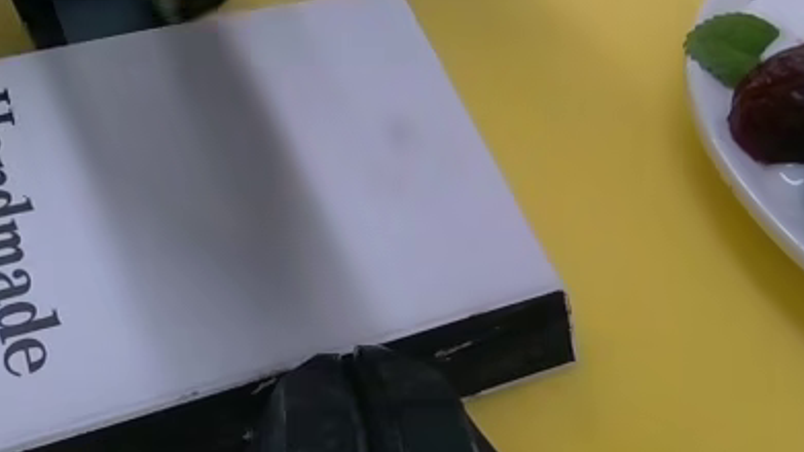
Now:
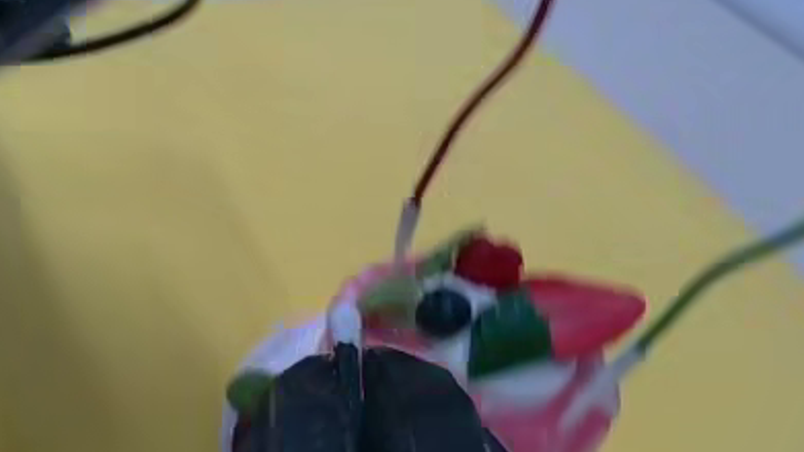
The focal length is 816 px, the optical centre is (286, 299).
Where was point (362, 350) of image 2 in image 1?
on the gripper
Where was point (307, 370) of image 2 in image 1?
on the gripper
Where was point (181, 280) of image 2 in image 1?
out of view
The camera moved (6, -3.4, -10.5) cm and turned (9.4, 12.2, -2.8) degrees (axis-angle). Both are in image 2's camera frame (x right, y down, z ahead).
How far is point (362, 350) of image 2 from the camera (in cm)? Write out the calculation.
In image 1: it moves with the camera, so can't triangulate
Estimated depth ≈ 9.1 cm
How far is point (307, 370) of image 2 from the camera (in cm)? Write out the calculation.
In image 1: it moves with the camera, so can't triangulate
Estimated depth ≈ 8.7 cm
